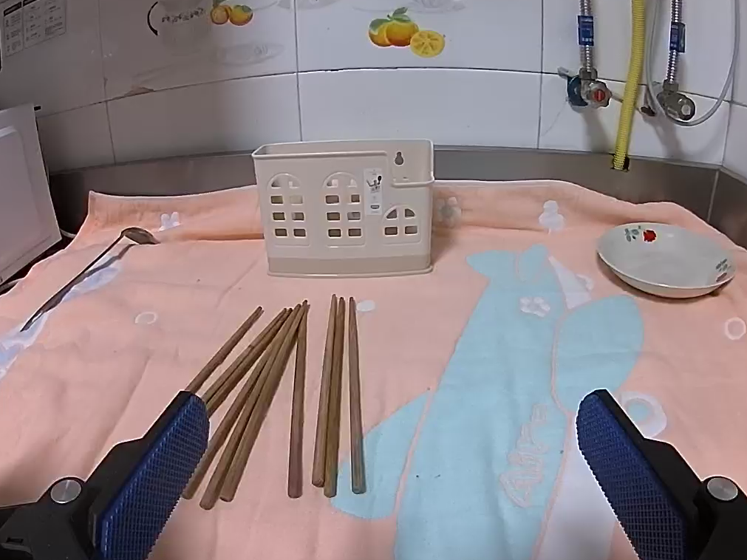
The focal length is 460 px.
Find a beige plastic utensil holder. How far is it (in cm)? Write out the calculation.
Location: (346, 210)
Opposite edges: (260, 211), (430, 206)
Size in the image = sqrt((430 - 260)**2 + (211 - 206)**2) = 170 px
Physical size ~ 18.7 cm
Distance from the camera = focal length * physical size / size in the image = 460 * 18.7 / 170 = 50.6 cm
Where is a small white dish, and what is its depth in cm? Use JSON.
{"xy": [658, 260], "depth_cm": 50.7}
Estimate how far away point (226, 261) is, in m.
0.551
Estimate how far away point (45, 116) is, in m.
0.601
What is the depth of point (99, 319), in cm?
41.9
